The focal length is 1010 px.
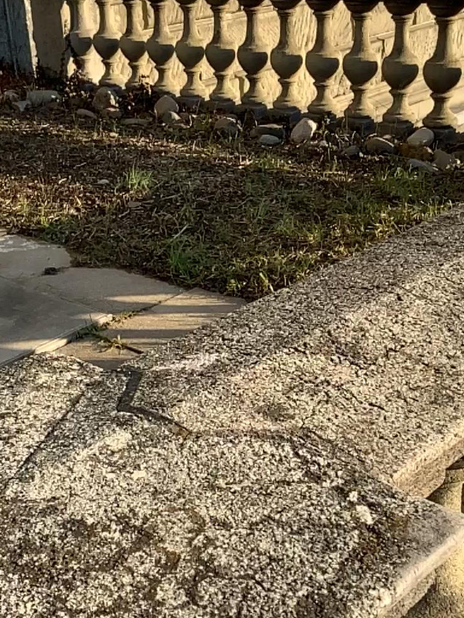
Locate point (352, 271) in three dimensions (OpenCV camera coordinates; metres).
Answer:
(0.14, -0.04, 1.20)

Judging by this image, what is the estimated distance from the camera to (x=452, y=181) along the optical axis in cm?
440

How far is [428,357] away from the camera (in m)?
1.02

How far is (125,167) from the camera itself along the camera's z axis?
4.75m

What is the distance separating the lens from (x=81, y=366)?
3.26 feet

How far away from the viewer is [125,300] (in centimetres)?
315

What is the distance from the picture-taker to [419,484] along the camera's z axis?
0.88 m

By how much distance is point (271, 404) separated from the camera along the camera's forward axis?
93cm

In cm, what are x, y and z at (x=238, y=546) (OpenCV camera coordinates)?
(1, 17, 73)

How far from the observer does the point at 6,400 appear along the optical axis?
952mm

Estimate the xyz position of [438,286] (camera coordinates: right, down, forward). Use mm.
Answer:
(238, -26, 1172)

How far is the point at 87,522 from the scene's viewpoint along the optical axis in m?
0.75
